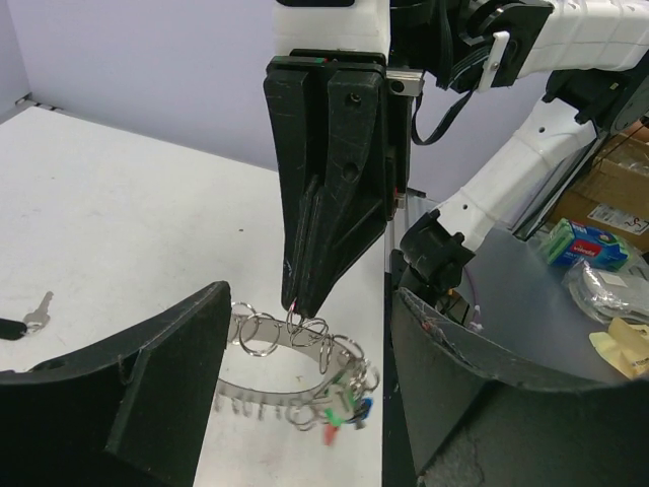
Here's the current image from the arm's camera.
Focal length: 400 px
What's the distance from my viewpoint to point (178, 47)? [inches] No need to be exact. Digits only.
28

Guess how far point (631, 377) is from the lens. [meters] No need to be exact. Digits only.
0.59

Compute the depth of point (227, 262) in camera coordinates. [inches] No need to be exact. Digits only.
23

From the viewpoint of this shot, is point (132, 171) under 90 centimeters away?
Yes.

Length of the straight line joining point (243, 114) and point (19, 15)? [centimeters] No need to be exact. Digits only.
42

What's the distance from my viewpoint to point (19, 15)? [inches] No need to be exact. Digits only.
28

